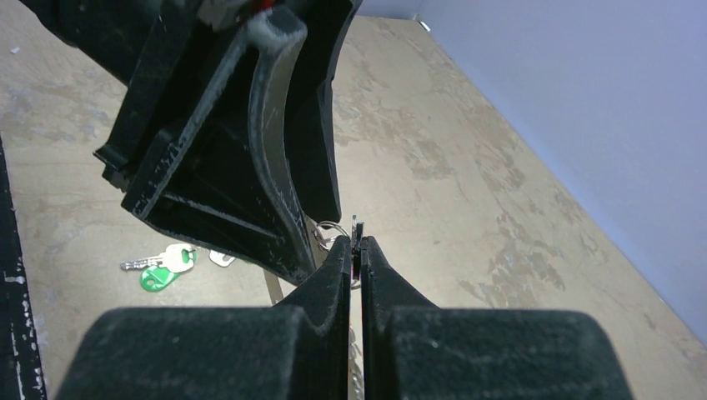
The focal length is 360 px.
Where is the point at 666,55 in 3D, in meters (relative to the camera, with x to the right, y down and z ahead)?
(0.433, -0.213, 0.506)

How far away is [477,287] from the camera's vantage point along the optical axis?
42.0cm

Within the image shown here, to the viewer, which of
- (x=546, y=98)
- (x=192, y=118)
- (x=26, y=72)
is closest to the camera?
(x=192, y=118)

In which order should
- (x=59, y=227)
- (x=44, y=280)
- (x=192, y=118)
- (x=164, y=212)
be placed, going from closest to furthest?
1. (x=192, y=118)
2. (x=164, y=212)
3. (x=44, y=280)
4. (x=59, y=227)

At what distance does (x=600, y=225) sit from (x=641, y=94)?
8.36 inches

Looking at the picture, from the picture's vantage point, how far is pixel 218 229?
0.159 m

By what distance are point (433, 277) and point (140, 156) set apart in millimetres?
330

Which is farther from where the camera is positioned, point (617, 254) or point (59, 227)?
point (617, 254)

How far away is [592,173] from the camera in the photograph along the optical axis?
0.616 metres

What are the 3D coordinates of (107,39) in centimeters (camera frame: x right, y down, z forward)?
(-8.3, -5.5, 11.8)

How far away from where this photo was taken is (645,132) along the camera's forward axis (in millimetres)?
544

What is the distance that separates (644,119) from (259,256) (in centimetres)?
62.7

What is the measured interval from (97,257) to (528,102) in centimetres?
69.7

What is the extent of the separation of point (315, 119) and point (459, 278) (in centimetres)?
30.9

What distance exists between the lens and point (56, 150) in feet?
1.066

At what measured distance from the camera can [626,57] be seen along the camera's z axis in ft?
1.780

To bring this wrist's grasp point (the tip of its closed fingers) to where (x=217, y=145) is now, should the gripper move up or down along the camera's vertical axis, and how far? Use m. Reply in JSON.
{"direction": "up", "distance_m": 0.037}

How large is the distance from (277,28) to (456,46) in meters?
0.776

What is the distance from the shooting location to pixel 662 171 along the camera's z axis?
0.538 meters

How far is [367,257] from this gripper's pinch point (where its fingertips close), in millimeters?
35

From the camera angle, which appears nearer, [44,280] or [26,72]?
[44,280]

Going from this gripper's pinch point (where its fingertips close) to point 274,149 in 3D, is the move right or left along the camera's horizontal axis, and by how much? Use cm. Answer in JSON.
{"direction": "left", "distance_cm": 2.8}

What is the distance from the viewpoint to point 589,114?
59.9cm

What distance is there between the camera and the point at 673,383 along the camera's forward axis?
44.9 cm

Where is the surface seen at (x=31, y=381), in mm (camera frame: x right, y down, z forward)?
(-211, 113, 231)

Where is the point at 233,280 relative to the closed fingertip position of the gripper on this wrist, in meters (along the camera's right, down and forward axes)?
(-0.110, 0.051, 0.169)

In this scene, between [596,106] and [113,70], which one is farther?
[596,106]
